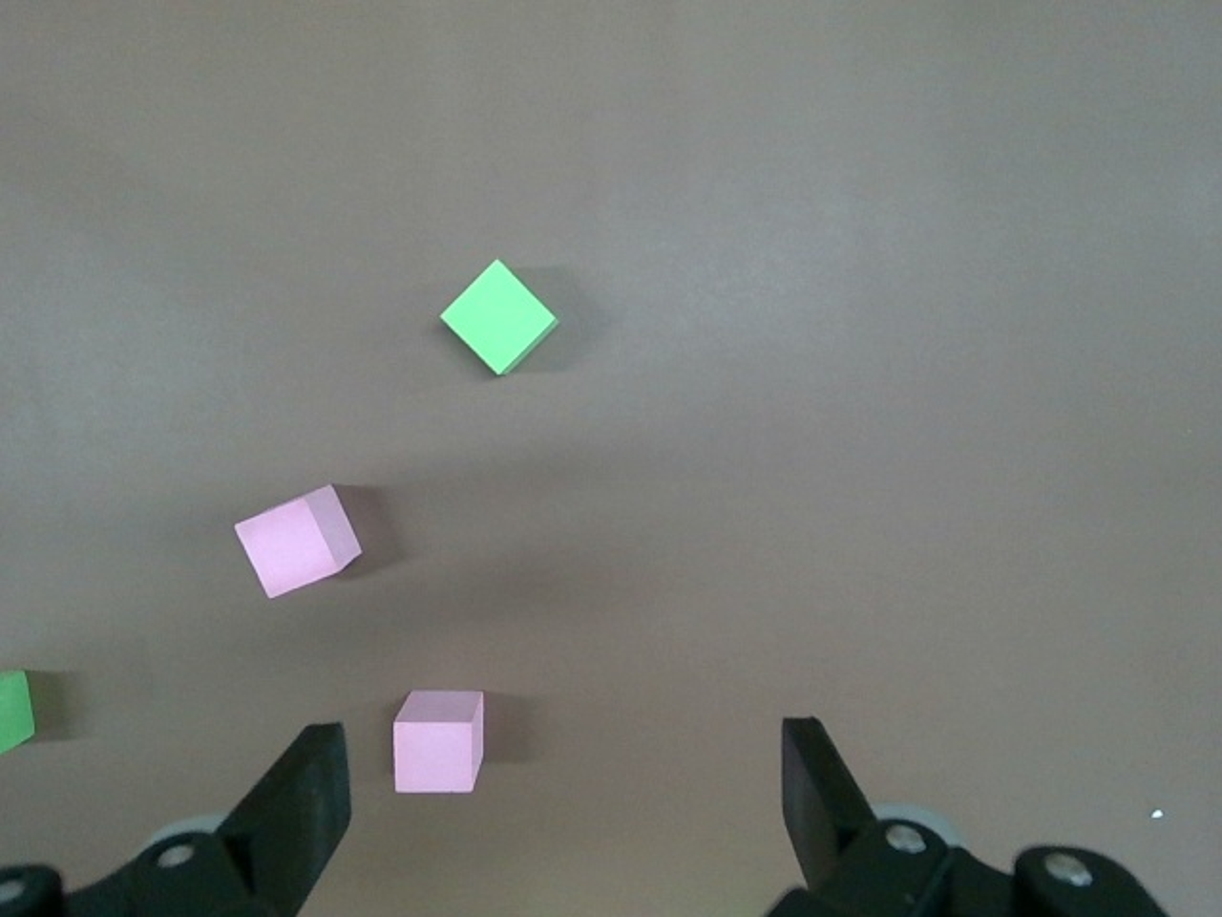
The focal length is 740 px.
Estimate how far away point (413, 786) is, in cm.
58.9
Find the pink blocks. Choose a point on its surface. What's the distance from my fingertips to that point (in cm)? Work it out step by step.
Where the fingertips would meet: pixel (567, 730), depth: about 16.4 cm
Pink blocks: pixel (440, 740), depth: about 58.5 cm
Forward = object depth - fingertip depth = 58.5 - 16.4 = 42.1 cm
Right of the fingertips: about -12.9 cm
Down from the fingertips: about 16.2 cm
Distance = sqrt(forward^2 + right^2 + down^2) = sqrt(42.1^2 + (-12.9)^2 + 16.2^2) = 46.9 cm
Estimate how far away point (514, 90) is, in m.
0.574
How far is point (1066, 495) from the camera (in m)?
0.620
